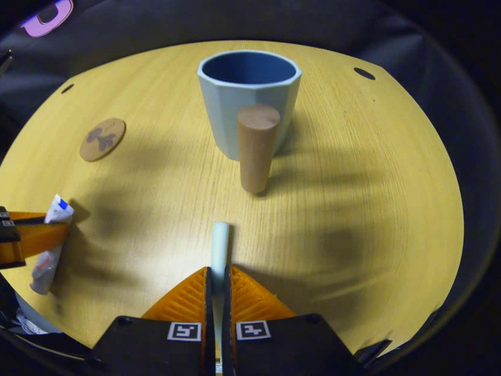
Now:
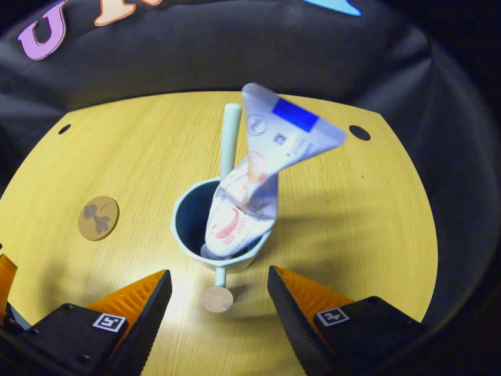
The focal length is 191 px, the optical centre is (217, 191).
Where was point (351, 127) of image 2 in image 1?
[355, 68]
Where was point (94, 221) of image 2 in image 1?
[98, 141]
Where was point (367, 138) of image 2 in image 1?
[373, 78]
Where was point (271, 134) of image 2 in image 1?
moved
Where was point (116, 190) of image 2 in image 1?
[124, 112]
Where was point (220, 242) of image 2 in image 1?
moved
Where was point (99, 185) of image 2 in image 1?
[104, 114]
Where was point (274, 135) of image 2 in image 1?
moved
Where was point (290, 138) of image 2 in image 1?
moved
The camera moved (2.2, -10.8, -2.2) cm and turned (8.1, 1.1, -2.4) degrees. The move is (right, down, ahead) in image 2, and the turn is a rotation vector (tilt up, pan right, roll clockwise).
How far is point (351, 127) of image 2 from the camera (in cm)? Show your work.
Match in image 1: (355, 68)
Lens distortion: too large to triangulate
Estimated depth: about 34.3 cm
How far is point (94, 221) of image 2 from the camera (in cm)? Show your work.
Match in image 1: (98, 141)
Lens distortion: too large to triangulate
Estimated depth: about 26.7 cm
